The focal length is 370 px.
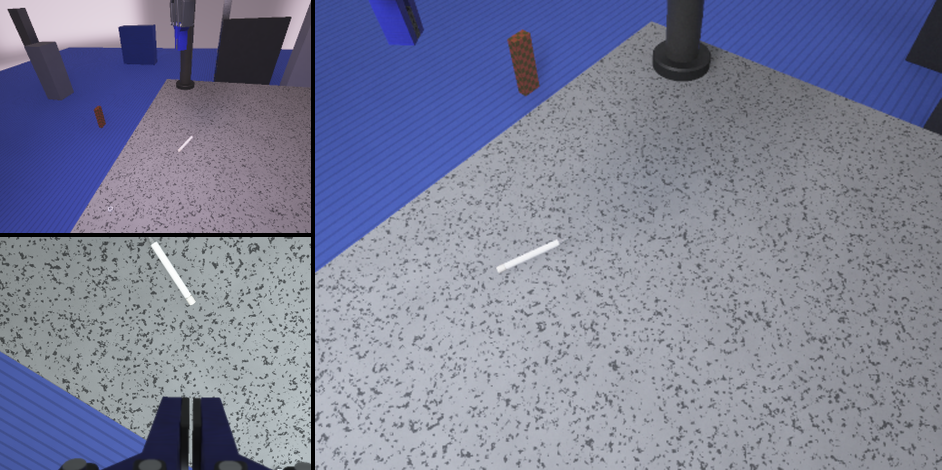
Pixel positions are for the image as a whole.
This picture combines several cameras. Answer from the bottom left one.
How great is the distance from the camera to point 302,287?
365 millimetres

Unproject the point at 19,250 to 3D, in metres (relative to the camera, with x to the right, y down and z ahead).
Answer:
(-0.137, -0.106, 0.381)

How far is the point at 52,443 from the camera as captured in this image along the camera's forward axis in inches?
51.36

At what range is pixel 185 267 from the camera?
37.1cm

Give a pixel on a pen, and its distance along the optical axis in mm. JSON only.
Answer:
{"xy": [170, 269], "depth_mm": 365}

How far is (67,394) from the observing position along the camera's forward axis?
1250 mm

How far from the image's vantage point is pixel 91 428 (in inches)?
50.30

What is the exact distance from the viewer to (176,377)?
40.4 cm

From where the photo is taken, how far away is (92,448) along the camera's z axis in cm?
129.8

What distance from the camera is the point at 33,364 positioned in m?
0.414
